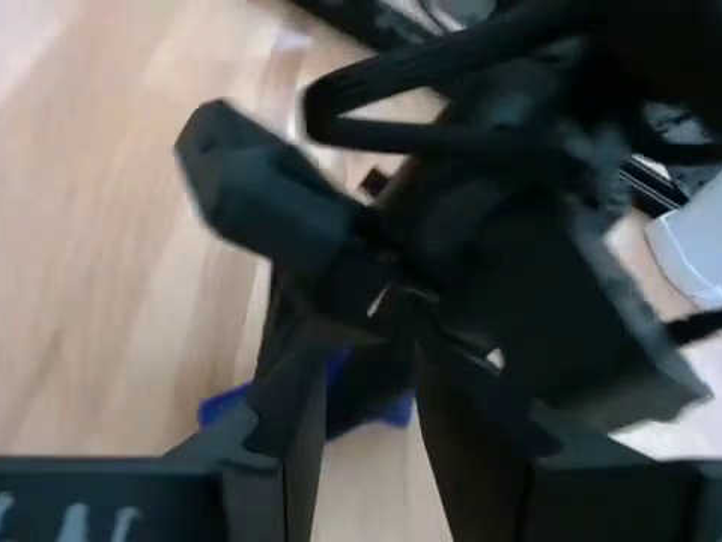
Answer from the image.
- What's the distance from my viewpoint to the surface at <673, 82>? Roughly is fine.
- ~11 cm
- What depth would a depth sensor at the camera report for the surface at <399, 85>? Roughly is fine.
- ~12 cm
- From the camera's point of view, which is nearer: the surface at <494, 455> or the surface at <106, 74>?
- the surface at <494, 455>
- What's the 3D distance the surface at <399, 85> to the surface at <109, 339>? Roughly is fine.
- ~15 cm
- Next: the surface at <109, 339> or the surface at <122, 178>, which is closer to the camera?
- the surface at <109, 339>
